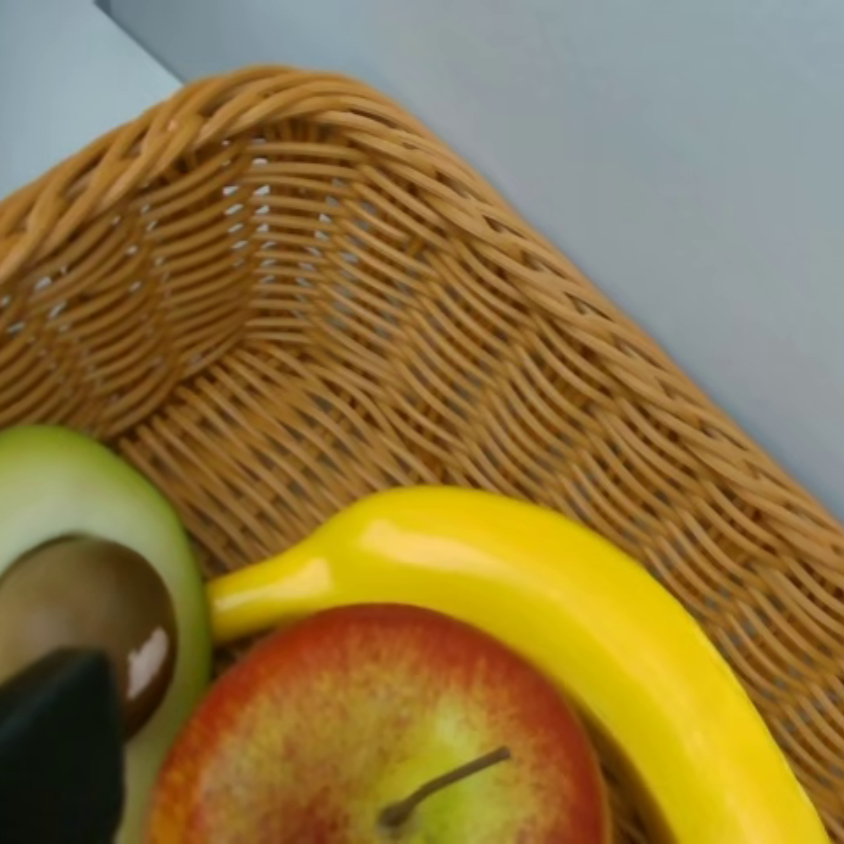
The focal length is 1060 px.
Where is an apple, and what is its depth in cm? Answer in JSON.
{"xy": [377, 721], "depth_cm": 16.7}
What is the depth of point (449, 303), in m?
0.233
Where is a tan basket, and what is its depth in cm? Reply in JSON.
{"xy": [268, 291], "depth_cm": 24.4}
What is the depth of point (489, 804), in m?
0.164
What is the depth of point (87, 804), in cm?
10.3
